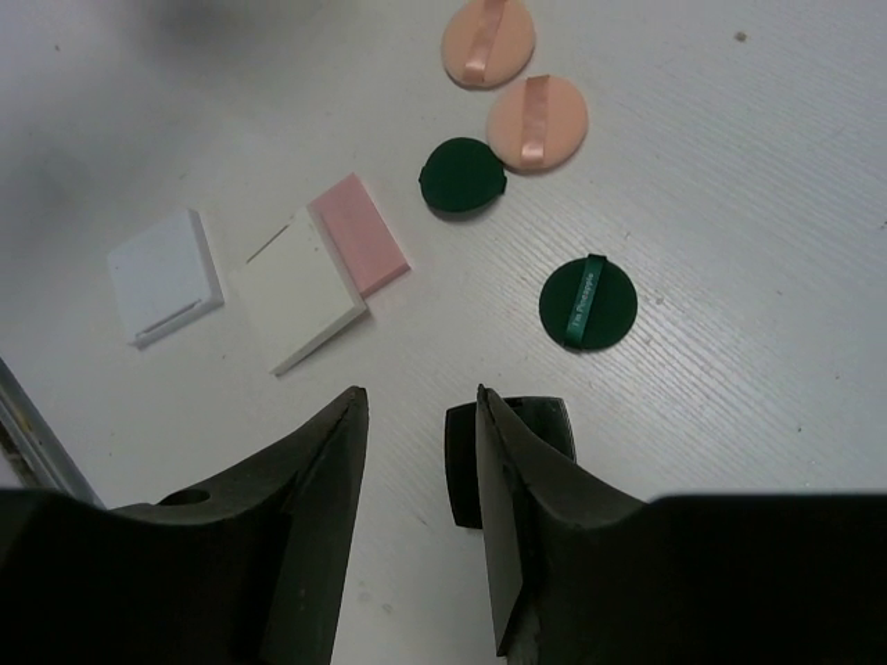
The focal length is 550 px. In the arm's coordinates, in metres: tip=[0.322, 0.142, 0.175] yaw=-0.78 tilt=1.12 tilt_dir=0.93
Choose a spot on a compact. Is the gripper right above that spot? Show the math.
Compact: at (464, 473)
Spot straight below the gripper: (511, 429)
Error right in the image ~ -0.021 m
Error up in the image ~ -0.023 m
Image right, in the arm's axes = (cos(yaw), sin(yaw)) = (cos(-0.78), sin(-0.78)) = (0.711, -0.703)
Image up, in the arm's axes = (-sin(yaw), cos(yaw)) = (0.703, 0.711)
Move = error right * image right + error up * image up = -0.021 * (0.711, -0.703) + (-0.023) * (0.703, 0.711) = (-0.031, -0.002) m
Target = tip + move = (0.322, 0.142) + (-0.031, -0.002) = (0.291, 0.140) m
Length of the move = sqrt((-0.031)**2 + (-0.002)**2) = 0.031 m
Lined up (within 0.02 m)? 0.031 >= 0.02, so no
